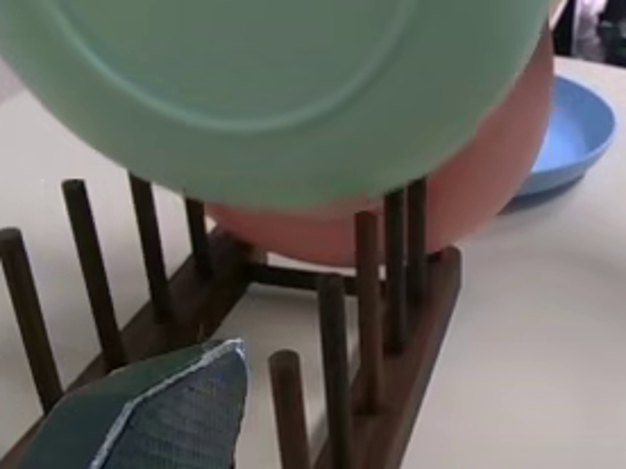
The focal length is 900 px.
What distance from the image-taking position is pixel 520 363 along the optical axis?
352 millimetres

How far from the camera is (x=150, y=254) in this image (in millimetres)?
358

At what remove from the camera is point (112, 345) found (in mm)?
334

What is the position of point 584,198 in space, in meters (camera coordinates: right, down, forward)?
(0.149, -0.020, 0.481)

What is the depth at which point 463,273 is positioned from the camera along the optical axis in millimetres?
417

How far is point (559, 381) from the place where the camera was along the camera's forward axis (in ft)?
1.121

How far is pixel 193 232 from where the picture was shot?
1.280ft

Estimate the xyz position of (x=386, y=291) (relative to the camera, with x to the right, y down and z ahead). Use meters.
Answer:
(0.028, 0.021, 0.339)

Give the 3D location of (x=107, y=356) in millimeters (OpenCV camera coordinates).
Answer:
(-72, 44, 337)

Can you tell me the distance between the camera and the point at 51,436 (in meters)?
0.076

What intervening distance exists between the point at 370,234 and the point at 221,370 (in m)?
0.192

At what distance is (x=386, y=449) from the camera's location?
0.957ft

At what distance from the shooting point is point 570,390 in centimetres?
33.6
